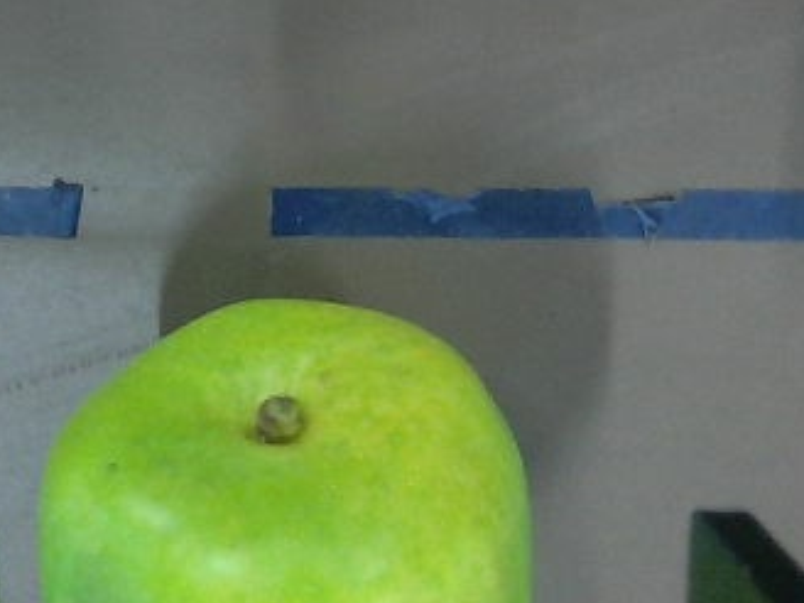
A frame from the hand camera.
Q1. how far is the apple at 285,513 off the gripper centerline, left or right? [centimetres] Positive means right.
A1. -0.7

